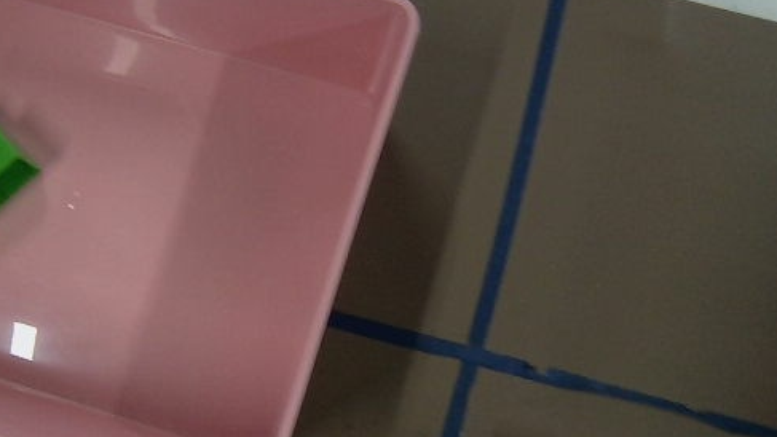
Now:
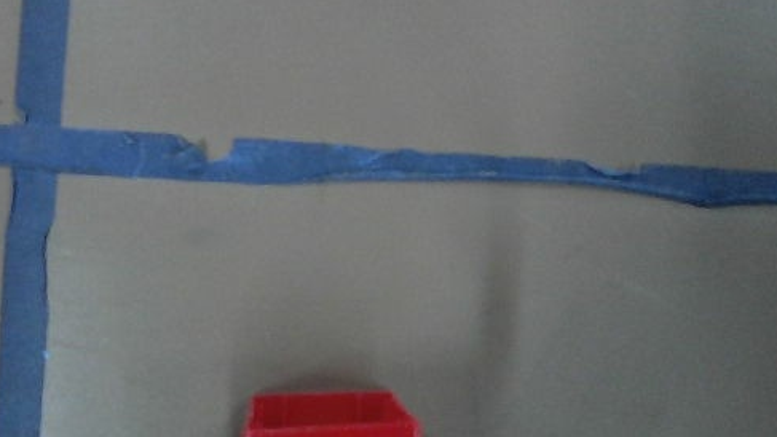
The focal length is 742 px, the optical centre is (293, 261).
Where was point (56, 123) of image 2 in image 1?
[481, 347]
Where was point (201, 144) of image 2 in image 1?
[535, 366]
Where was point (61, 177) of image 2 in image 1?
[479, 368]
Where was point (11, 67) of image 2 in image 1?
[468, 322]
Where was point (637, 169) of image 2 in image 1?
[705, 412]
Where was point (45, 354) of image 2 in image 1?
[461, 434]
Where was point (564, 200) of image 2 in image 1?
[674, 418]
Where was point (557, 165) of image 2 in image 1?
[673, 404]
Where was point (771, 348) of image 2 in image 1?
out of view
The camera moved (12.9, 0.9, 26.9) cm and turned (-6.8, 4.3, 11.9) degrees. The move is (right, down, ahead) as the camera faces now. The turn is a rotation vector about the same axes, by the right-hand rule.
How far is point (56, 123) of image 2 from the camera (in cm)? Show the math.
Match in image 1: (481, 347)
Lens distortion: small
With the camera's turn undone = (481, 347) rotated by (6.8, -4.3, -11.9) degrees = (427, 224)
Parallax in x = 427 − 56 = 371 px
Pixels from centre = 427 − 293 = 134 px
Depth = (focal length × move right − pixels from centre × move ahead) ÷ parallax = (742 × 12.9 − 134 × 26.9) ÷ 371 = (9571.8 − 3604.6) ÷ 371 = 5967.2 ÷ 371 = 16.1 cm
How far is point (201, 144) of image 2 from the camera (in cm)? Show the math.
Match in image 1: (535, 366)
Lens distortion: small
With the camera's turn undone = (535, 366) rotated by (6.8, -4.3, -11.9) degrees = (481, 232)
Parallax in x = 481 − 201 = 280 px
Pixels from centre = 481 − 293 = 188 px
Depth = (focal length × move right − pixels from centre × move ahead) ÷ parallax = (742 × 12.9 − 188 × 26.9) ÷ 280 = (9571.8 − 5057.2) ÷ 280 = 4514.6 ÷ 280 = 16.1 cm
